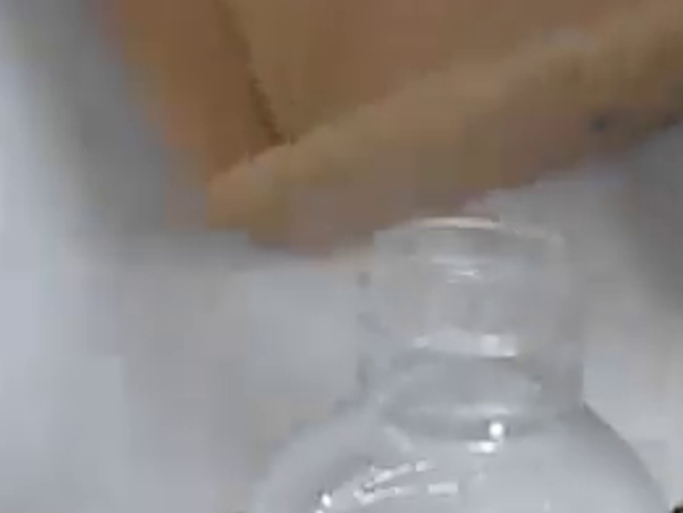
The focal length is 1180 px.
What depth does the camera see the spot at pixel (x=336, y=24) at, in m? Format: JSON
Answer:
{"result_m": 0.194}
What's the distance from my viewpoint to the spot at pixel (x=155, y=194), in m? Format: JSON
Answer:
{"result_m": 0.197}
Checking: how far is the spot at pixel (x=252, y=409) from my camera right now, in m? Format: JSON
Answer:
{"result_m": 0.190}
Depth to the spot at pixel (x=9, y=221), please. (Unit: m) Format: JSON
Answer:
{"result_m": 0.202}
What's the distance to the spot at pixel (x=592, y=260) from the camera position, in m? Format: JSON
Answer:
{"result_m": 0.181}
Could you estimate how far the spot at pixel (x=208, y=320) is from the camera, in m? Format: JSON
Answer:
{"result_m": 0.193}
